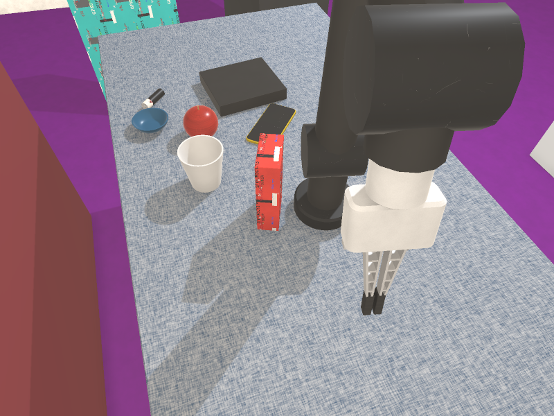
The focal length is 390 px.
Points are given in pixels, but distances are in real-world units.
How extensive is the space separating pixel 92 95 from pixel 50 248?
4.868 ft

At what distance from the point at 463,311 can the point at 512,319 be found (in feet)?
0.262

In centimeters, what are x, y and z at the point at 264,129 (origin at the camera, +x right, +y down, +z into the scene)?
(-2.9, -18.8, 93.7)

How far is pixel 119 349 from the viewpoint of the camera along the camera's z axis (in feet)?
4.650

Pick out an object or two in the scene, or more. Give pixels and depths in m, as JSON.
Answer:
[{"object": "cup", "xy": [202, 155], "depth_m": 0.828}, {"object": "battery", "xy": [153, 98], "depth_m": 0.989}, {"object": "phone", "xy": [271, 122], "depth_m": 0.953}, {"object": "bowl", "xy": [150, 120], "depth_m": 0.957}]

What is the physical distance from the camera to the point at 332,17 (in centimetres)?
47.5

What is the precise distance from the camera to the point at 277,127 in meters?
0.942

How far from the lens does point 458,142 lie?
213.6 cm

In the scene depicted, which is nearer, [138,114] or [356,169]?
[356,169]

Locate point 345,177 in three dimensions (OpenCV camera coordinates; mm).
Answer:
(123, -55, 697)

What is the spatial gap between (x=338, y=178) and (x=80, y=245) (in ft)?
3.940

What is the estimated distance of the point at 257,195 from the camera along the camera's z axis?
683mm

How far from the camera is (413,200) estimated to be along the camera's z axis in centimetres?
34.4

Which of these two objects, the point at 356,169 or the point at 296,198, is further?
the point at 296,198

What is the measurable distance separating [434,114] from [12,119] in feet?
4.154

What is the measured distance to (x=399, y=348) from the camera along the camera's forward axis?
62.4 cm

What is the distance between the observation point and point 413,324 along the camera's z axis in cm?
64.9

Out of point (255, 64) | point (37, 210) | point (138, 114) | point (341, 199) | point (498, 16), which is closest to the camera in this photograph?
point (498, 16)
